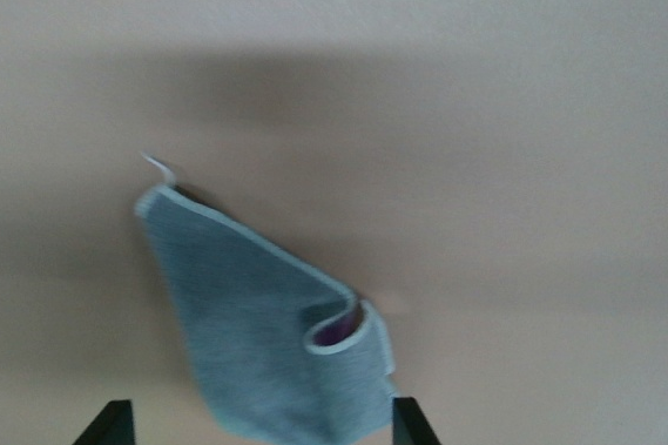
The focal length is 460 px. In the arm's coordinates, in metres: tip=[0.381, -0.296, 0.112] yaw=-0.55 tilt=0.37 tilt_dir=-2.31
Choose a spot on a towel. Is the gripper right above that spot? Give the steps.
Towel: pixel (290, 377)
Where the gripper would land: (289, 246)
Error right in the image ≈ 0.001 m
Error up in the image ≈ -0.095 m
Image right, in the arm's axes = (cos(yaw), sin(yaw)) = (cos(-0.55), sin(-0.55)) = (0.853, -0.523)
Image up, in the arm's axes = (-sin(yaw), cos(yaw)) = (0.523, 0.853)
Move = error right · image right + error up · image up = 0.001 · (0.853, -0.523) + (-0.095) · (0.523, 0.853) = (-0.049, -0.082) m
Target = tip + move = (0.381, -0.296) + (-0.049, -0.082) = (0.332, -0.378) m
Length of the move = √((-0.049)² + (-0.082)²) = 0.096 m
Lined up (within 0.02 m)? 0.096 ≥ 0.02, so no
